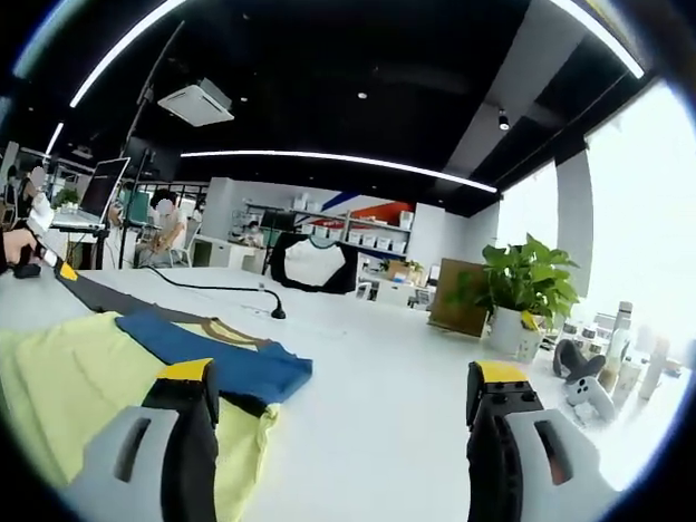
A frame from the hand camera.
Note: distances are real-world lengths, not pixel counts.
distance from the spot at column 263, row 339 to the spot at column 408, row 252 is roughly 4907mm
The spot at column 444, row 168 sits 3628mm from the camera.
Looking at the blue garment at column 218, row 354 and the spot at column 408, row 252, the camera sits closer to the blue garment at column 218, row 354.
